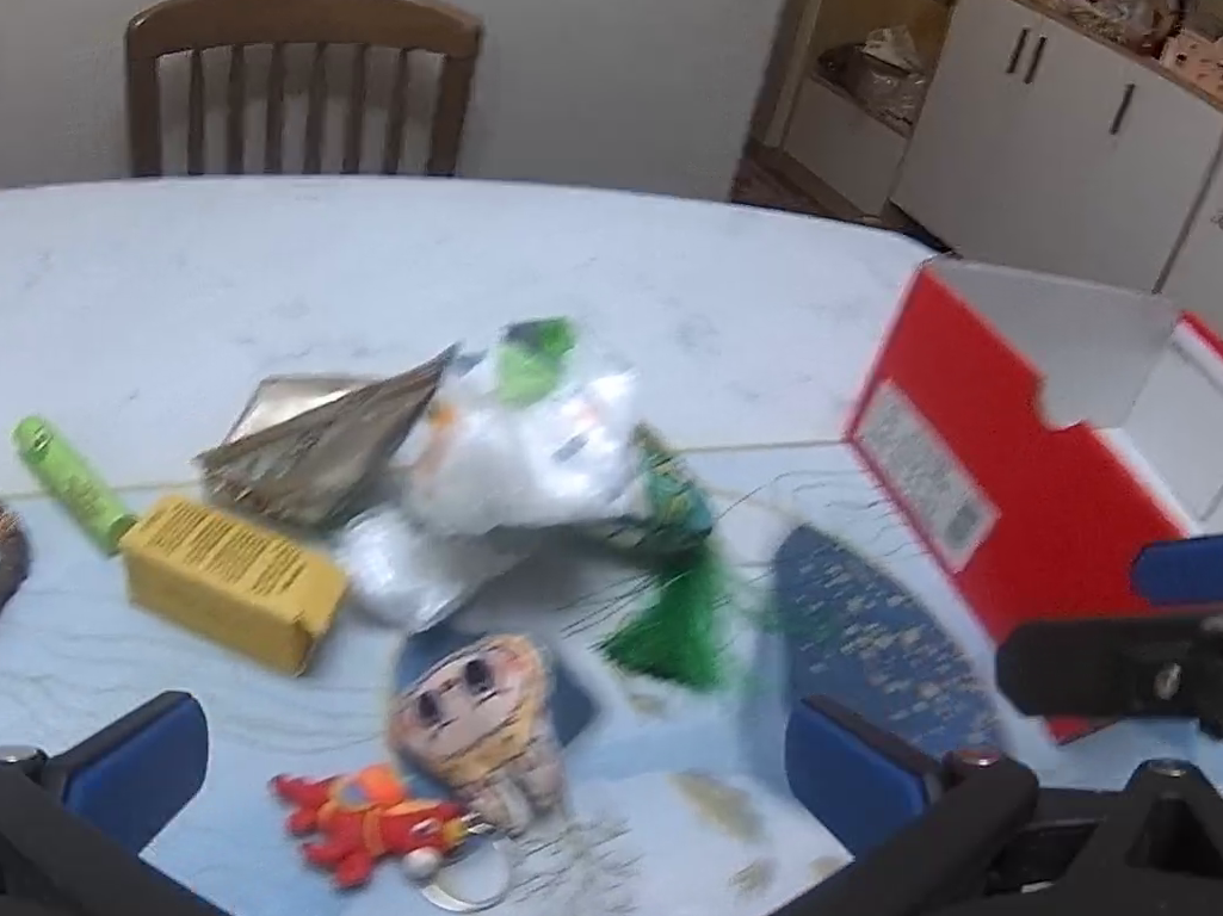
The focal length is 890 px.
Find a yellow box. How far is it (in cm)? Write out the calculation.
Pixel: (212, 573)
Edge pixels: (202, 634), (252, 523)
Span in pixels = sqrt((252 - 202)**2 + (634 - 523)**2) = 122 px
Real span ~ 4.2 cm
Depth = focal length * real span / span in pixels = 890 * 4.2 / 122 = 30.6 cm
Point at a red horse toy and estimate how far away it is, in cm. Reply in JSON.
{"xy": [352, 825], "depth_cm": 23.9}
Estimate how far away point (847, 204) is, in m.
2.761
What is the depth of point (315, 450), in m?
0.308
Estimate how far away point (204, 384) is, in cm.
40.0
